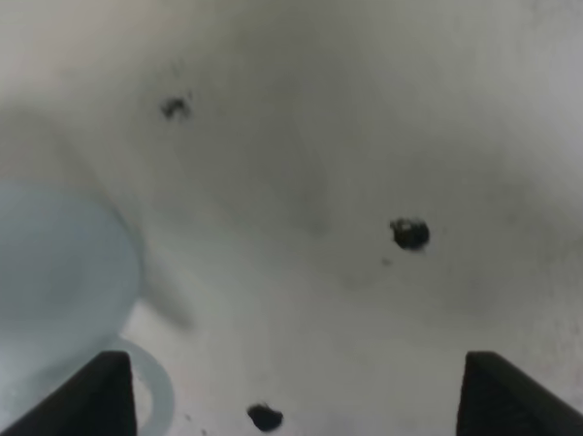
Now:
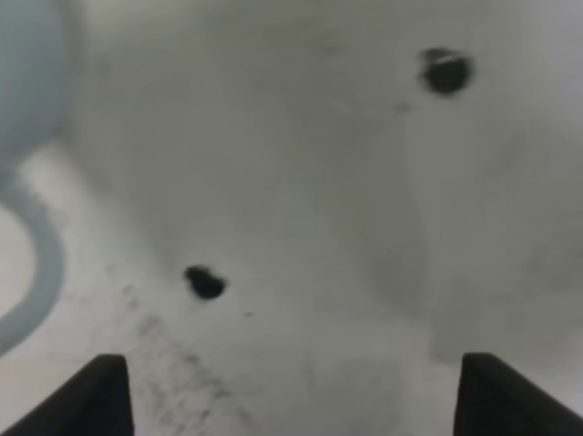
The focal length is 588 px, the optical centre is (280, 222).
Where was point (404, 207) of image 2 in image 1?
[405, 335]
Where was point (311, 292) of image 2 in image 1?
[350, 412]
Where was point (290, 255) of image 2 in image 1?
[327, 385]
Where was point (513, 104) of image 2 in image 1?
[464, 250]
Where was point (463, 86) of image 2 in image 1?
[427, 242]
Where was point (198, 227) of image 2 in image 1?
[252, 372]
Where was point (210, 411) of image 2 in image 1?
out of view
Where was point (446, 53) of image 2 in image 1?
[408, 222]
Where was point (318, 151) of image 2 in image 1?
[333, 301]
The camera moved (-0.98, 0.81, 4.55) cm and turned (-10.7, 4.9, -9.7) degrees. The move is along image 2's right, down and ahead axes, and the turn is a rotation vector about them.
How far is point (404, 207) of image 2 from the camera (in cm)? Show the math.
Match in image 1: (405, 335)
Lens distortion: small
With the camera's turn undone = (405, 335) rotated by (10.7, -4.9, 9.7) degrees = (340, 238)
Parallax in x = 340 − 404 = -64 px
Pixels from centre = 340 − 280 = 60 px
Depth = (focal length × move right − pixels from centre × move ahead) / parallax = (588 × (-0.98) − 60 × 4.55) / (-64) = (-576.24 − 273) / (-64) = -849.24 / (-64) = 13.3 cm
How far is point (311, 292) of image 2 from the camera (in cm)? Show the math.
Match in image 1: (350, 412)
Lens distortion: small
With the camera's turn undone = (350, 412) rotated by (10.7, -4.9, 9.7) degrees = (275, 301)
Parallax in x = 275 − 311 = -36 px
Pixels from centre = 275 − 280 = -5 px
Depth = (focal length × move right − pixels from centre × move ahead) / parallax = (588 × (-0.98) − (-5) × 4.55) / (-36) = (-576.24 − (-22.75)) / (-36) = -553.49 / (-36) = 15.4 cm
